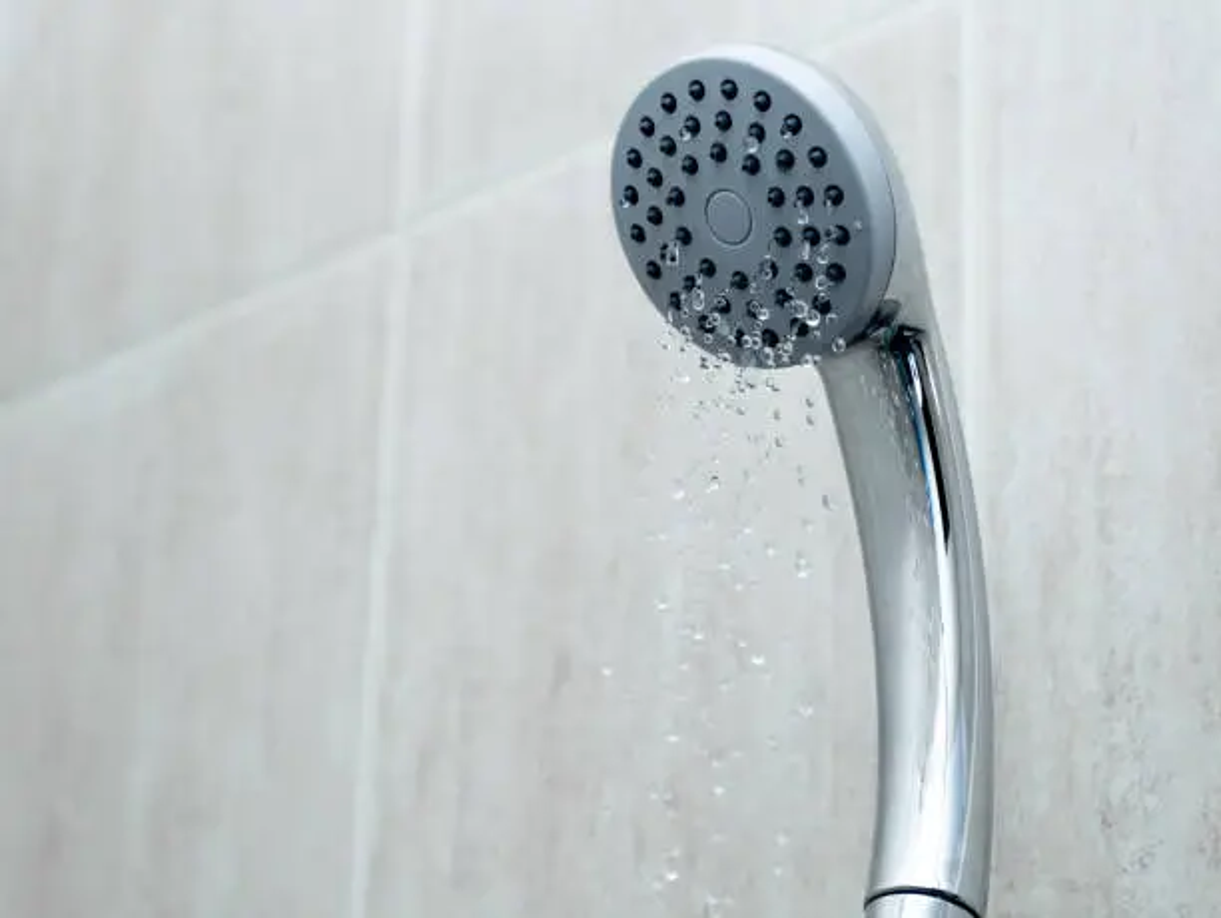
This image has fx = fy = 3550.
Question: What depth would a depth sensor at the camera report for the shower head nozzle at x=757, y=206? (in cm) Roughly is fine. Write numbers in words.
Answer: Seventy-nine centimetres

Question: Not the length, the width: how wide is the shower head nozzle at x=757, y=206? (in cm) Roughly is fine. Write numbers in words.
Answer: Seven centimetres

